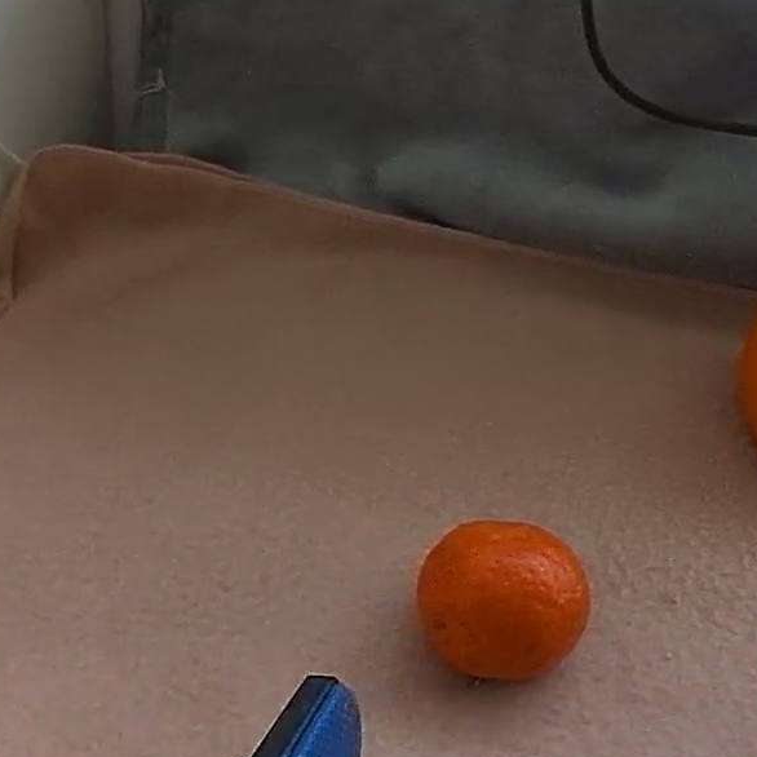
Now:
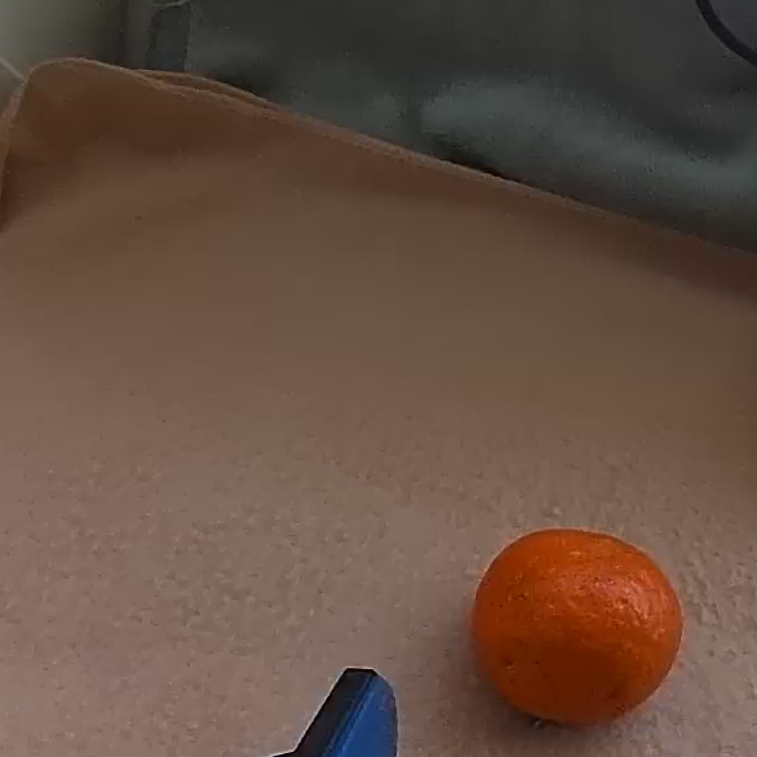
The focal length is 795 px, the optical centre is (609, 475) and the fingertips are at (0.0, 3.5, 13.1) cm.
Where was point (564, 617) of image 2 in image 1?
[482, 585]
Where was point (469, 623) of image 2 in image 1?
[416, 601]
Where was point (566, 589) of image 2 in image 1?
[483, 563]
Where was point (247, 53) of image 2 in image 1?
[219, 130]
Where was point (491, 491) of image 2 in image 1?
[438, 498]
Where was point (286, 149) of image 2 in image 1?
[256, 214]
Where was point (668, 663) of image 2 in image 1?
[580, 626]
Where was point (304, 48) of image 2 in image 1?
[269, 123]
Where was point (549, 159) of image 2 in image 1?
[489, 207]
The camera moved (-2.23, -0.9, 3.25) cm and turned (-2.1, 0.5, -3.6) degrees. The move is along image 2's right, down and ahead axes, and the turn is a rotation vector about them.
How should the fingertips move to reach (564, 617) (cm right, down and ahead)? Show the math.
In image 1: (482, 585)
Lens distortion: small
With the camera's turn undone = (482, 585) rotated by (2.1, -0.5, 3.6) degrees = (470, 547)
Shift in x = 470 - 564 = -94 px
Pixels from centre = 470 - 609 = -139 px
Depth = (focal length * move right - pixels from centre * move ahead) / shift = (795 * (-2.23) - (-139) * 3.25) / (-94) = (-1772.85 - (-451.75)) / (-94) = -1321.1 / (-94) = 14.1 cm
Right of the camera = (x - centre x) * depth / focal length = (564 - 609) * 14.1 / 795 = -0.8 cm
Down from the camera = (y - centre y) * depth / focal length = (617 - 475) * 14.1 / 795 = 2.5 cm
Offset = (right, down, depth) - fingertips = (-0.8, 2.5, 14.1) - (0.0, 3.5, 13.1) = (-0.8, -1.0, 1.0) cm
Would closing now pinch that exact spot? maybe
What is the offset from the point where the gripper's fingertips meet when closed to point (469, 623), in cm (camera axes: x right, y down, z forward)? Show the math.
In image 1: (416, 601)
Lens distortion: small
With the camera's turn undone = (416, 601) rotated by (2.1, -0.5, 3.6) degrees = (403, 559)
Shift in x = 403 - 469 = -66 px
Pixels from centre = 403 - 609 = -206 px
Depth = (focal length * move right - pixels from centre * move ahead) / shift = (795 * (-2.23) - (-206) * 3.25) / (-66) = (-1772.85 - (-669.5)) / (-66) = -1103.35 / (-66) = 16.7 cm
Right of the camera = (x - centre x) * depth / focal length = (469 - 609) * 16.7 / 795 = -2.9 cm
Down from the camera = (y - centre y) * depth / focal length = (623 - 475) * 16.7 / 795 = 3.1 cm
Offset = (right, down, depth) - fingertips = (-2.9, 3.1, 16.7) - (0.0, 3.5, 13.1) = (-2.9, -0.4, 3.6) cm
Would closing now pinch that exact spot? no
